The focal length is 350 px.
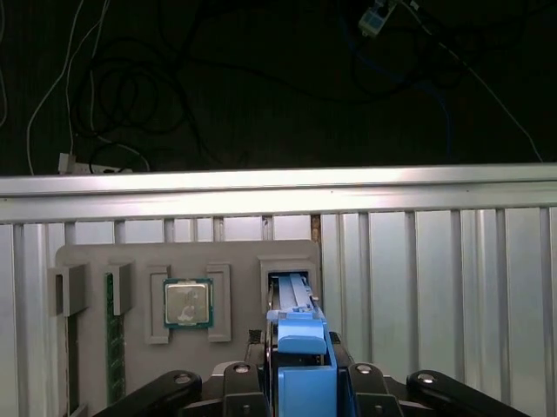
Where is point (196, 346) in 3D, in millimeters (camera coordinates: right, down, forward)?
(-65, 105, 269)

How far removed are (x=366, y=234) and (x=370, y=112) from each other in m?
0.941

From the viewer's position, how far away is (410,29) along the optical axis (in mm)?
1135

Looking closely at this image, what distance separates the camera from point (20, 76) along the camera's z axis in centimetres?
109.9

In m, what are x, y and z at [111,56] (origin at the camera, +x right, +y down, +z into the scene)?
(-0.540, -0.506, 1.101)

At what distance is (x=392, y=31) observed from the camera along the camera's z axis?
1132mm

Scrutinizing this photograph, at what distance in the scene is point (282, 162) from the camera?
1116 millimetres

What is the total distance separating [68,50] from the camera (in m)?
1.102

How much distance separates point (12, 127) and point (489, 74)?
158.5cm

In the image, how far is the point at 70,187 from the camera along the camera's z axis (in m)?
0.274

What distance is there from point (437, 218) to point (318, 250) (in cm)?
10.6

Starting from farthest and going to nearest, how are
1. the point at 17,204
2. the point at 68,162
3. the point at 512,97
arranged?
the point at 512,97 > the point at 68,162 > the point at 17,204

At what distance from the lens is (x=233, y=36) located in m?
1.107

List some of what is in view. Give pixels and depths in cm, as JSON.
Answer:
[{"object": "grey tray", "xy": [140, 260], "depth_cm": 26.7}, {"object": "disk", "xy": [302, 387], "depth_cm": 11.7}]

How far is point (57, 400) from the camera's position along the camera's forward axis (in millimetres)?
274

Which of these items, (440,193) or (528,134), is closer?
(440,193)

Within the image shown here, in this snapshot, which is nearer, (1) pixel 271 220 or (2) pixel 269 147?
(1) pixel 271 220

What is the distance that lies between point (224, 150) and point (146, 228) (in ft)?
2.820
